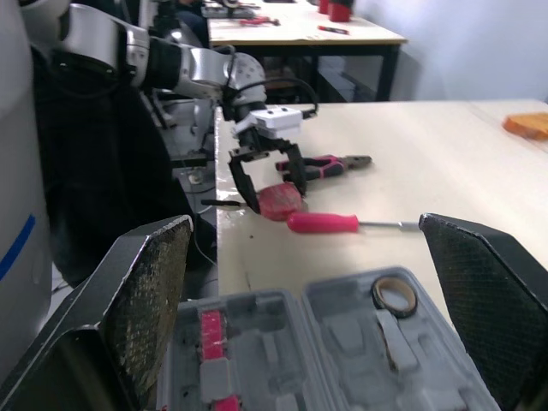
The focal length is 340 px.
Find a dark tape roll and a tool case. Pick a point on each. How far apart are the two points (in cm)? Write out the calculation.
Dark tape roll: pixel (396, 284), depth ~ 33.1 cm
Tool case: pixel (259, 350), depth ~ 27.5 cm
Offset in the image plane ~ 14.0 cm
Depth offset = 33.1 - 27.5 = 5.6 cm
Distance = sqrt(offset in the image plane**2 + depth offset**2) = sqrt(14.0**2 + 5.6**2) = 15.1 cm
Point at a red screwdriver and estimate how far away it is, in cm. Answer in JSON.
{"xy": [311, 223], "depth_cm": 40.5}
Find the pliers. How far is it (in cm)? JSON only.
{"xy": [326, 166], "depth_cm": 50.5}
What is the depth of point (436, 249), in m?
0.094
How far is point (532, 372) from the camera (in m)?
0.060
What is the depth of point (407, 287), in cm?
32.7
